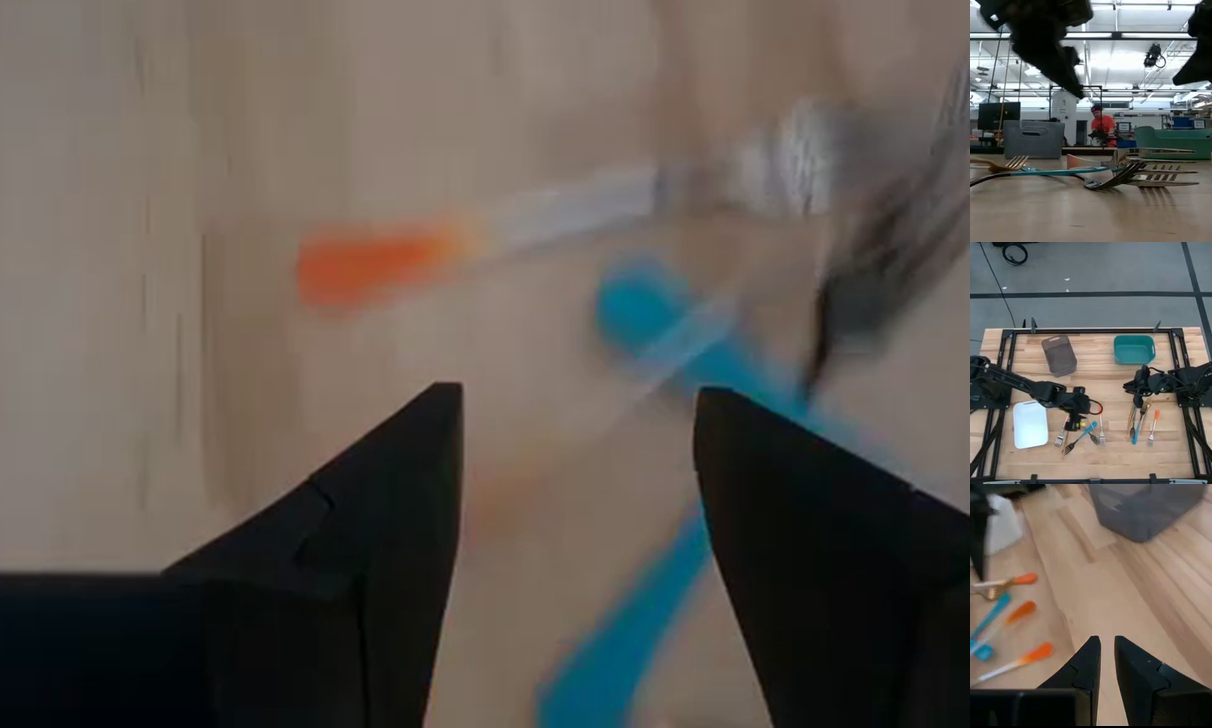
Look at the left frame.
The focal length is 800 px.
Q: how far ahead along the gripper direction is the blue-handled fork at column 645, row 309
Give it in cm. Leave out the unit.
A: 9.6
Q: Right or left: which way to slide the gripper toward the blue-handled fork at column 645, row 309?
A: right
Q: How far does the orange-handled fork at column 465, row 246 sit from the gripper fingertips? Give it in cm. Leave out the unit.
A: 10.8
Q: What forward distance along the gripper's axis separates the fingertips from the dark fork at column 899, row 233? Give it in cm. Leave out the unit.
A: 10.8
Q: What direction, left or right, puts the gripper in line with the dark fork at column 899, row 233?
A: right
